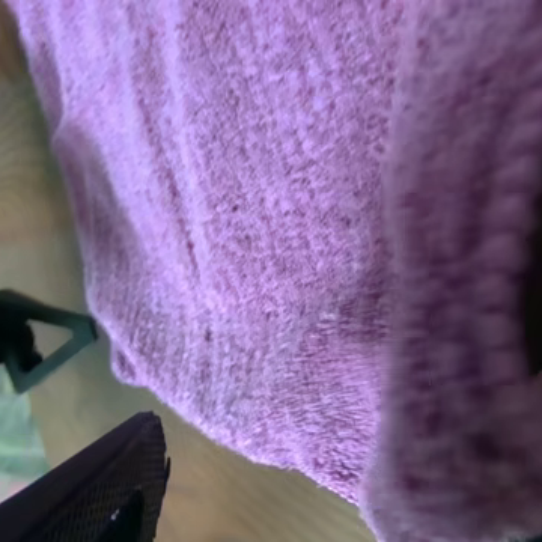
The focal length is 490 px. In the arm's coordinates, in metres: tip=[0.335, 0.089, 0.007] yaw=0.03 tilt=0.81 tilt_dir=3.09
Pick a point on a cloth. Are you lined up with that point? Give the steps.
Cloth: pixel (300, 142)
Spot straight below the gripper: (410, 393)
Offset right in the picture ≈ -0.037 m
Offset up in the picture ≈ 0.052 m
Picture right, in the arm's axes = (cos(yaw), sin(yaw)) = (cos(0.03), sin(0.03)) = (1.000, 0.030)
Picture up, in the arm's axes = (-sin(yaw), cos(yaw)) = (-0.030, 1.000)
Move = offset right · picture right + offset up · picture up = -0.037 · (1.000, 0.030) + 0.052 · (-0.030, 1.000) = (-0.039, 0.051) m
Goal = tip + move = (0.335, 0.089) + (-0.039, 0.051) = (0.296, 0.140) m
Length of the move = √((-0.039)² + 0.051²) = 0.064 m
Lined up (within 0.02 m)? 0.064 ≥ 0.02, so no
